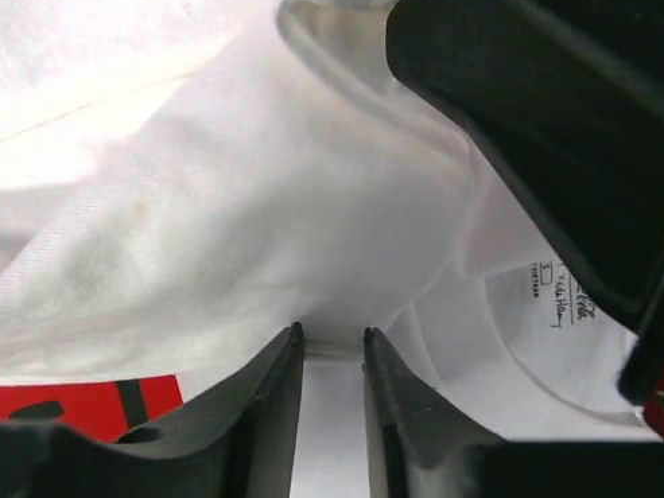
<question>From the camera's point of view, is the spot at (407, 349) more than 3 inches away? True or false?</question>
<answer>True</answer>
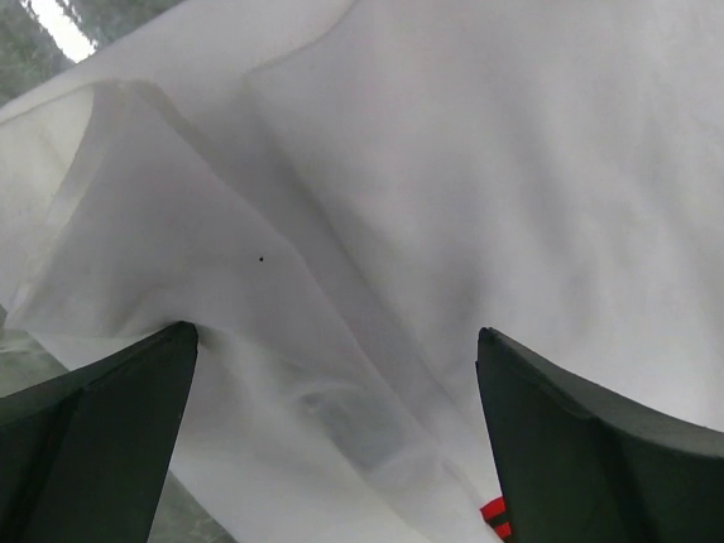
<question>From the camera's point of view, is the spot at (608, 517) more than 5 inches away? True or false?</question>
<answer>False</answer>
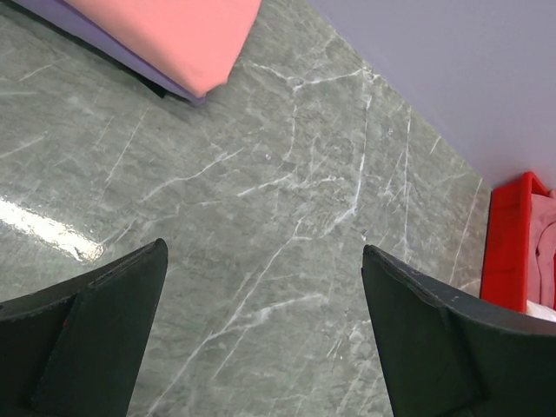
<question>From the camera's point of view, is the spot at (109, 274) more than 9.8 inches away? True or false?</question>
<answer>False</answer>
